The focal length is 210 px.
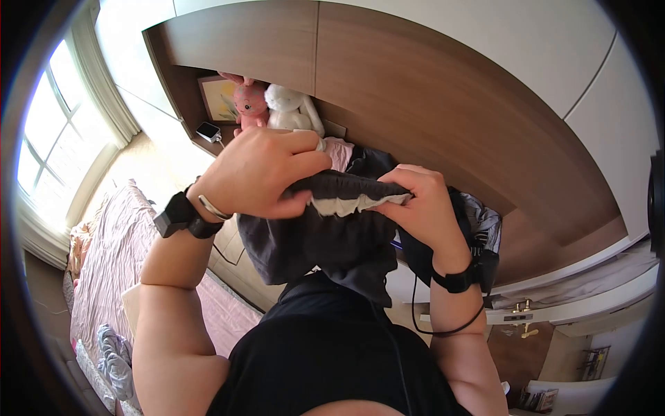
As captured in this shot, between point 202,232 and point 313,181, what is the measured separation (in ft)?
0.50

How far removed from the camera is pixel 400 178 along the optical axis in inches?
10.24

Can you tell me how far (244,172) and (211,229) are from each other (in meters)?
0.09

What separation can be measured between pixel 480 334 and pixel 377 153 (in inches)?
28.52

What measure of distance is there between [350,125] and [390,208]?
2.087ft

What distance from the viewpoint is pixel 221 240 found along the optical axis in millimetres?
1415

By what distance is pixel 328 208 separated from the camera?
0.28m

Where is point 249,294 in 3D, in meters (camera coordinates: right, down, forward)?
(-0.712, 0.692, 1.418)

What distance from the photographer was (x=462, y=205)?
72.5cm

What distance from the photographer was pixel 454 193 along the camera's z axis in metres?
0.73

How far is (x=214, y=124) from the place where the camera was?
2.956ft

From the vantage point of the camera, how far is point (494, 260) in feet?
0.81

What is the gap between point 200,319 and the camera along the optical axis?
0.834 feet

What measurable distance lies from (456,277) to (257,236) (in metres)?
0.34

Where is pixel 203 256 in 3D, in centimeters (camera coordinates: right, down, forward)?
(-21.1, 7.9, 26.8)

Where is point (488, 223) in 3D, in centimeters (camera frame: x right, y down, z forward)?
(60.7, 7.6, 72.6)

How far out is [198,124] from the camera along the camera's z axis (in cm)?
87.1

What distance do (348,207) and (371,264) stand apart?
0.606 ft
